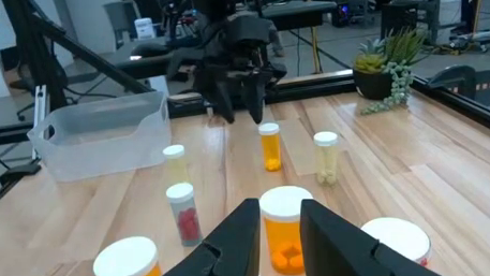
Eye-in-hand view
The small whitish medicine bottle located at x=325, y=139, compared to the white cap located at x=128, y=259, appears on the right side in the image.
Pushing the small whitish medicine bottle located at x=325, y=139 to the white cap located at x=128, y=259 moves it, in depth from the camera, closer
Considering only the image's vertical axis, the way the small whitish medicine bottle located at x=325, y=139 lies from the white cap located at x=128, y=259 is up.
